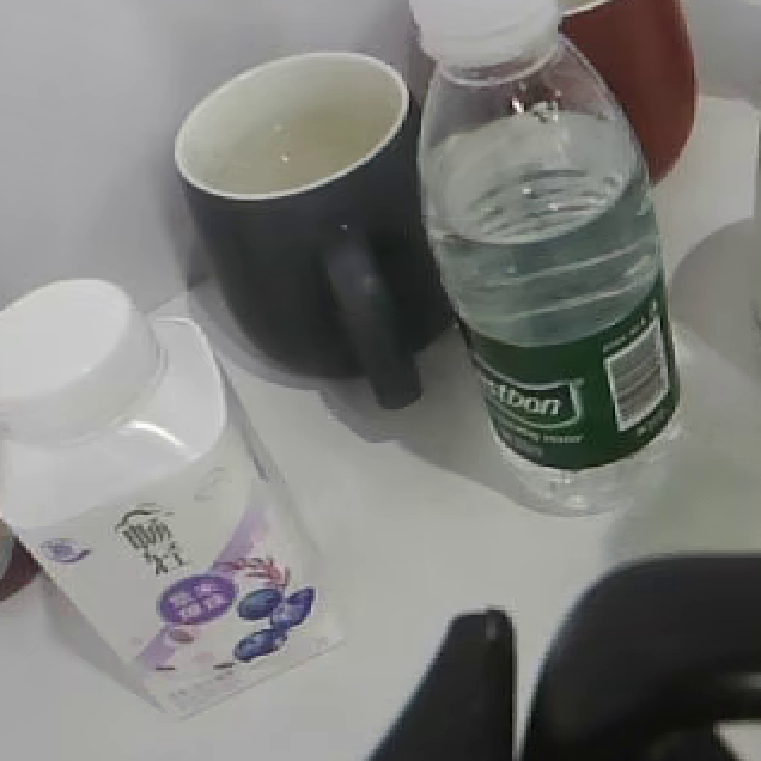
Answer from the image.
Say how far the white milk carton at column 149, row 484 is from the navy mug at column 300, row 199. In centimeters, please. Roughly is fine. 11 cm
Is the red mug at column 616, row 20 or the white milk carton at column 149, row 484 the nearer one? the white milk carton
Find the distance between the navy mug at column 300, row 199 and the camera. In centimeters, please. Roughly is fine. 35 cm
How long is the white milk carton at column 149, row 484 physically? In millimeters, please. 125 mm
